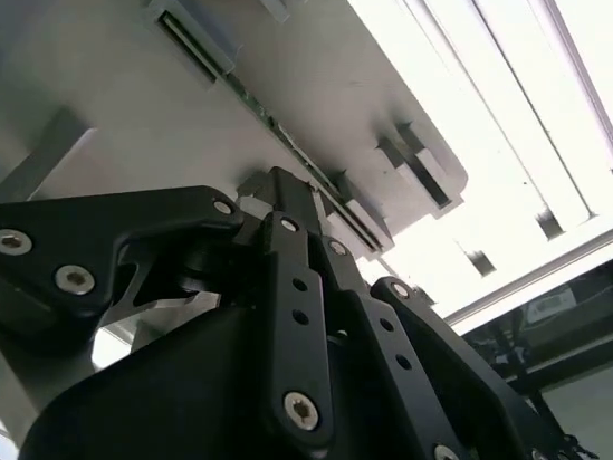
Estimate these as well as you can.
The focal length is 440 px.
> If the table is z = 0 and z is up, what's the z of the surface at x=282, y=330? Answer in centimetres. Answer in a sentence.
It's 13.7 cm up.
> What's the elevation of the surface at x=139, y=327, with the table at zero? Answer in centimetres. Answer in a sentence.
It's 0.0 cm up.
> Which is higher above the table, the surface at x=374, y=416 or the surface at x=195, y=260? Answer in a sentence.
It's the surface at x=374, y=416.
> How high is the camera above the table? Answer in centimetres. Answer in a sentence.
It's 19.2 cm up.
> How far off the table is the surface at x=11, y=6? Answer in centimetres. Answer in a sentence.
Its height is 0.0 cm.
